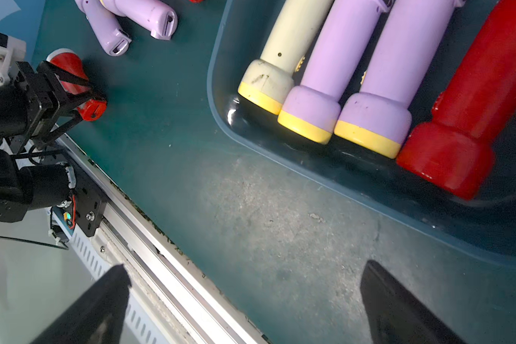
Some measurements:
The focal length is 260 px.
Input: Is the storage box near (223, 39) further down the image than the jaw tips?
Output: no
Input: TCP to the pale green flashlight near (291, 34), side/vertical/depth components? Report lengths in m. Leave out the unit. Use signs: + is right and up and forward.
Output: (+0.045, +0.063, +0.172)
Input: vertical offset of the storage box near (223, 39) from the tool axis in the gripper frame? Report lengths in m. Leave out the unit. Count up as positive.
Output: +0.060
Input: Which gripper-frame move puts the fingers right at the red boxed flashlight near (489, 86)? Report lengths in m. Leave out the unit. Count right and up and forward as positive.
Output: (+0.150, +0.045, +0.089)
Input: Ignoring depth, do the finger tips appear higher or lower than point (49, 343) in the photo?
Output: higher
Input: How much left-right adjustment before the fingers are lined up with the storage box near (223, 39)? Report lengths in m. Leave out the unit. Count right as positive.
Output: -0.012
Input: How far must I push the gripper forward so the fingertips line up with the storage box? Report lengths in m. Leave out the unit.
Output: 0.168
